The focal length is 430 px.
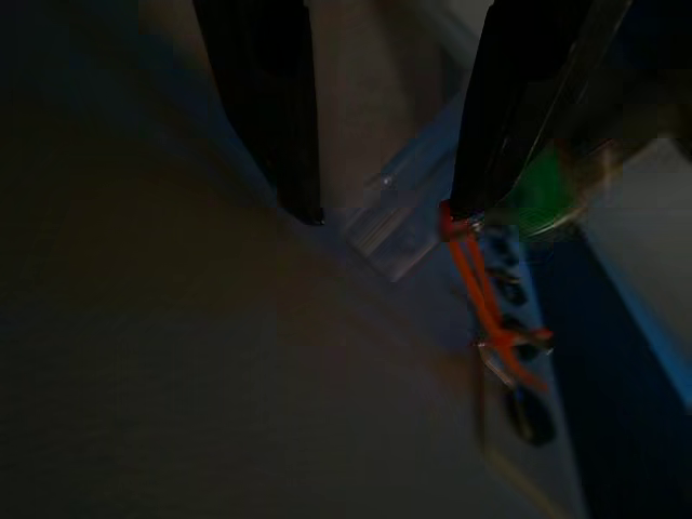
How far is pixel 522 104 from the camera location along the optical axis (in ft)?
0.220

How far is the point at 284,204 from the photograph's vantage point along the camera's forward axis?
0.092 m

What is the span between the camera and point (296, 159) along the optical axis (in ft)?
0.262

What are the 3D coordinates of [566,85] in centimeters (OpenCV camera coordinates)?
(3.4, -2.8, 6.5)

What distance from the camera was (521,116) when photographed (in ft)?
0.227

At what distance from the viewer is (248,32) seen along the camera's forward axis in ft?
0.198

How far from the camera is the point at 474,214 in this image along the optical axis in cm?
9.8

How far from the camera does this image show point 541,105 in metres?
0.067

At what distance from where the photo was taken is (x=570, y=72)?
0.207 ft

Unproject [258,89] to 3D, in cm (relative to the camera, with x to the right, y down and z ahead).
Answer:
(-1.4, -2.8, 6.7)

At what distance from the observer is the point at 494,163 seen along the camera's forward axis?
7.9 centimetres

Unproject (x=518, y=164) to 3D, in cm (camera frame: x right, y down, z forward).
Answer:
(3.2, -1.9, 8.0)
